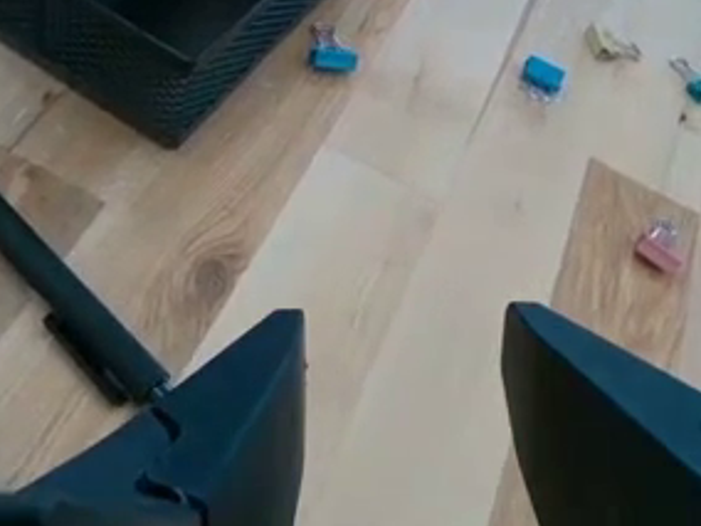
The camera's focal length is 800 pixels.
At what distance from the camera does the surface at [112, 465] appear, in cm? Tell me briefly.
From where the picture was taken, the surface at [112, 465] is about 6.5 cm away.

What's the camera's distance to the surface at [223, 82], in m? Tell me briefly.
The surface at [223, 82] appears at a camera distance of 0.244 m.

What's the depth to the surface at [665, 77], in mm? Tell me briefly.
From where the picture was taken, the surface at [665, 77] is about 336 mm away.

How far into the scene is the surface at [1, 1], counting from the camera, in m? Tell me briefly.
Measured from the camera, the surface at [1, 1] is 0.230 m away.

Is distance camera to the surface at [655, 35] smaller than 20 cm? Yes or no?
No.

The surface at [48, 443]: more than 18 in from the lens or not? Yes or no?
No.

